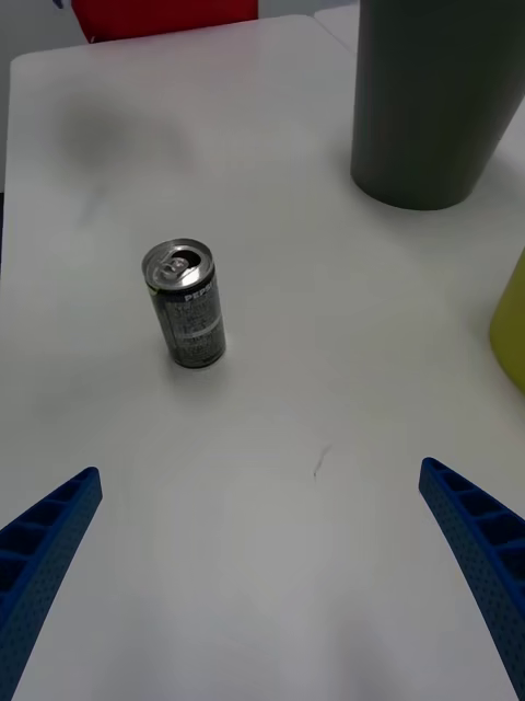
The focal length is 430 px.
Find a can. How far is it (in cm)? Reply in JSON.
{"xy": [181, 283], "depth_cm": 29.9}
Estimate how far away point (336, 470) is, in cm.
32.3
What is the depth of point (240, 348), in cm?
38.9
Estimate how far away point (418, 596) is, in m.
0.274
